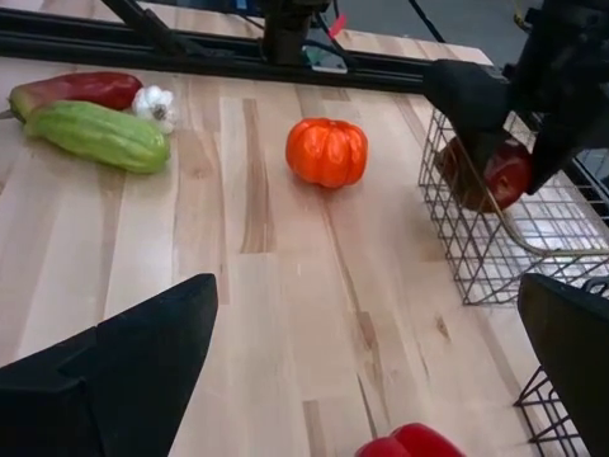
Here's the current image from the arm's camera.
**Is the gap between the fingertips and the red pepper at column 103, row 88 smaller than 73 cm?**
yep

